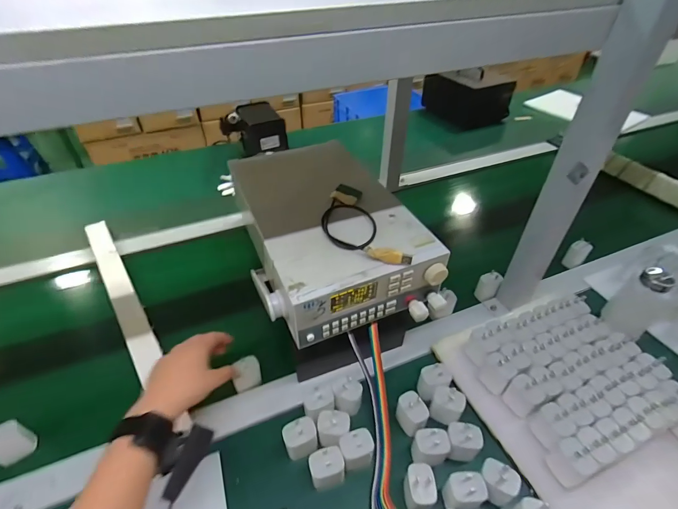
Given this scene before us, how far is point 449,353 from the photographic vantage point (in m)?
0.561

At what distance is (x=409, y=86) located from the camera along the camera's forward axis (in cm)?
75.3

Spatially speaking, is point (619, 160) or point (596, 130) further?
point (619, 160)

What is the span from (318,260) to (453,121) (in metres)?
0.993

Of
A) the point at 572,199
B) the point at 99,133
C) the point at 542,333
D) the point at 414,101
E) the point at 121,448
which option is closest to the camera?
the point at 121,448

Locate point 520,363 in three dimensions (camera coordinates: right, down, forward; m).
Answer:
(0.254, 0.152, 0.499)

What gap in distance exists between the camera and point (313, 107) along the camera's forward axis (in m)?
2.215

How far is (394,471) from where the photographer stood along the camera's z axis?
455mm

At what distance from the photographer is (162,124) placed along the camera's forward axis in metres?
2.062

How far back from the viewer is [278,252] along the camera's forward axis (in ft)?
1.483

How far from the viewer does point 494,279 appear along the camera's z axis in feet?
2.101

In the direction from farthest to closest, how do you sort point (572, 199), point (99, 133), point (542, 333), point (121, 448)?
point (99, 133)
point (542, 333)
point (572, 199)
point (121, 448)

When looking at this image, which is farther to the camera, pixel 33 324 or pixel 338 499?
pixel 33 324

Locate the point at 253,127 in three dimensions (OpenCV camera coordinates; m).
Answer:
(-0.222, -0.330, 0.929)

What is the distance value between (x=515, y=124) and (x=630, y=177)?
0.370 metres

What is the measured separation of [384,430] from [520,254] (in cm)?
34.2

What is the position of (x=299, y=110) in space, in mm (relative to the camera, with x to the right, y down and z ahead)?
(-249, -902, 2237)

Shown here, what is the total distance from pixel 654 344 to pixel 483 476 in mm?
420

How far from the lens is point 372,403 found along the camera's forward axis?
49.7cm

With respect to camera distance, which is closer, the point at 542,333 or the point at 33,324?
the point at 542,333

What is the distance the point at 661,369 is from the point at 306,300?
1.567 feet

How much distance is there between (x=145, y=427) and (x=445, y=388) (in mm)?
356

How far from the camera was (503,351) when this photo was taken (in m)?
0.514
